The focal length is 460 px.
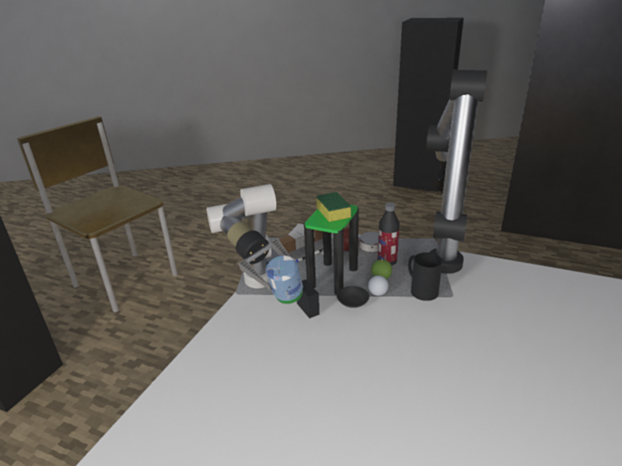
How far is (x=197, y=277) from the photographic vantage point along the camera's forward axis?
2.571 meters

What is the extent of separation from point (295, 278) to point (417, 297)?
45.1 centimetres

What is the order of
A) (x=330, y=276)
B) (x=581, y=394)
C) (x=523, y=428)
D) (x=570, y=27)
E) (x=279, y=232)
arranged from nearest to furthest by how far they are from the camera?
(x=523, y=428) → (x=581, y=394) → (x=330, y=276) → (x=570, y=27) → (x=279, y=232)

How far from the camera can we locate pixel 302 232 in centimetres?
156.4

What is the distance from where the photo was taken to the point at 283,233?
297.1cm

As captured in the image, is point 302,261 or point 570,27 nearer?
point 302,261

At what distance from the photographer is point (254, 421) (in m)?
0.962

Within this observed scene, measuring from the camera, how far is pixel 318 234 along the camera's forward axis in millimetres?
1584

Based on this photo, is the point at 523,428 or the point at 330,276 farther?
the point at 330,276

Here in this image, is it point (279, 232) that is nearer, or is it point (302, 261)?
point (302, 261)

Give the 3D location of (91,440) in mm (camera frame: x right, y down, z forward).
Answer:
(-806, 764, 1684)

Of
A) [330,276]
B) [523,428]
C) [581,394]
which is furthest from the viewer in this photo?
[330,276]

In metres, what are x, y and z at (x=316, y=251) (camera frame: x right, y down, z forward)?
(0.017, 0.061, 1.520)

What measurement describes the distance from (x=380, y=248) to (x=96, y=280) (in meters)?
1.845

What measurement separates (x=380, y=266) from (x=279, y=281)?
453 mm

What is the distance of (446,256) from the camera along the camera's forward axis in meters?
1.387

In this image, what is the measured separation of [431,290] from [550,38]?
177.0 cm

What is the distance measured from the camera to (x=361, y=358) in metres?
1.106

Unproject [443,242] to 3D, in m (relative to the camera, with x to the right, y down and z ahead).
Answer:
(0.396, 0.029, 1.370)

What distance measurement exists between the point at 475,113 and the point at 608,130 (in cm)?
159.1

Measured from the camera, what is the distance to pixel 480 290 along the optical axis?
4.331 feet

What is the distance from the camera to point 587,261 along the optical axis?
101.01 inches

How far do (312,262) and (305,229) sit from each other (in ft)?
0.350
